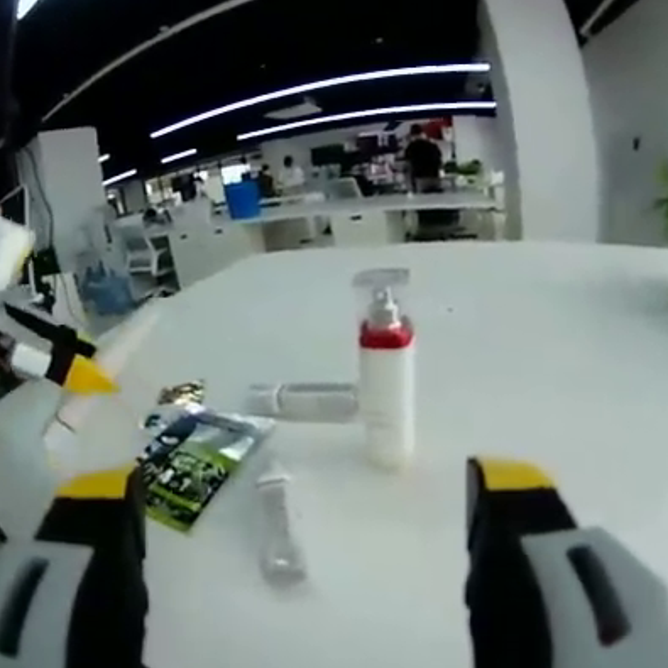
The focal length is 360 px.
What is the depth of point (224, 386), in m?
0.46
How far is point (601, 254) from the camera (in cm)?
74.5
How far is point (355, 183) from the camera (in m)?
3.50
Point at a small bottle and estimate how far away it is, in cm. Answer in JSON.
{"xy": [388, 405], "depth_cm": 25.5}
